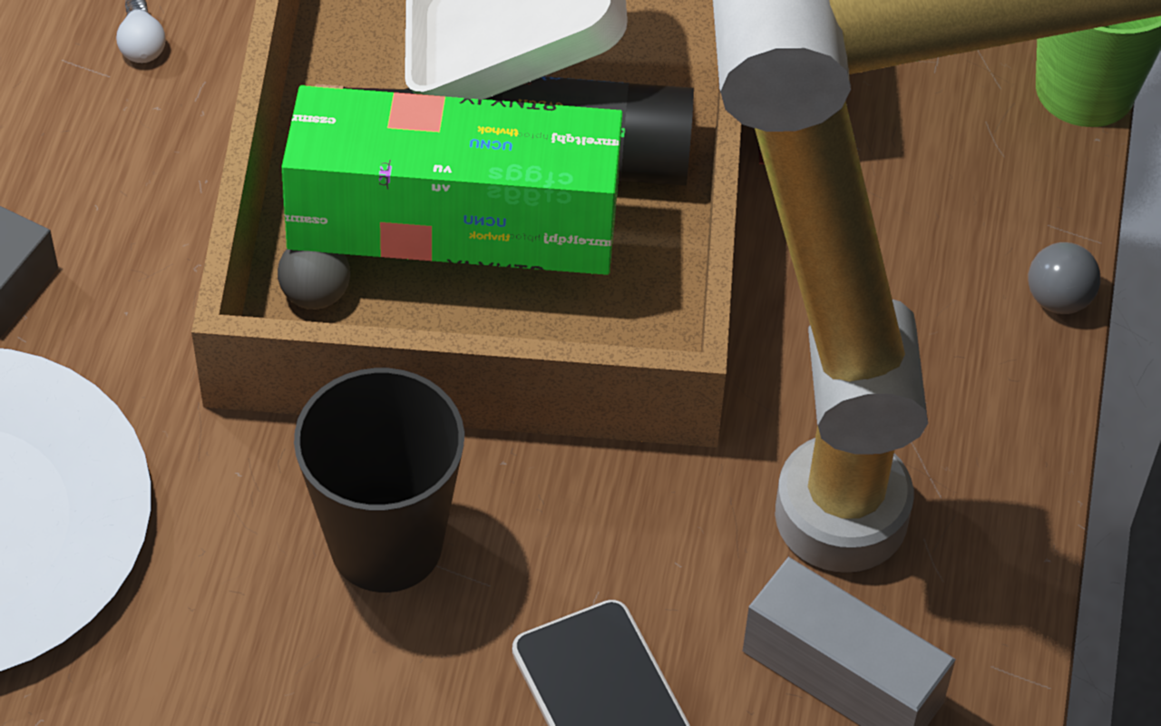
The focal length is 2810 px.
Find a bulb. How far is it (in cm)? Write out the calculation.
Pixel: (140, 34)
Edges: (118, 31), (163, 31)
Apparent size = 163 - 118 = 45 px
True size ≈ 2.8 cm
Distance from the camera = focal length · true size / apparent size = 2810 · 2.8 / 45 = 174.8 cm
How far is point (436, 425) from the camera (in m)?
1.533
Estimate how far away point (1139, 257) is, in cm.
272.3
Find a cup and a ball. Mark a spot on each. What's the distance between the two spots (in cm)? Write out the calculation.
Cup: pixel (381, 463), depth ≈ 157.7 cm
Ball: pixel (1064, 278), depth ≈ 165.7 cm
Offset across the image ≈ 41.1 cm
Depth offset = 165.7 - 157.7 = 8.0 cm
Total distance = √(offset across the image² + depth offset²) = √(41.1² + 8.0²) = 41.9 cm
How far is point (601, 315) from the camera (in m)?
1.677
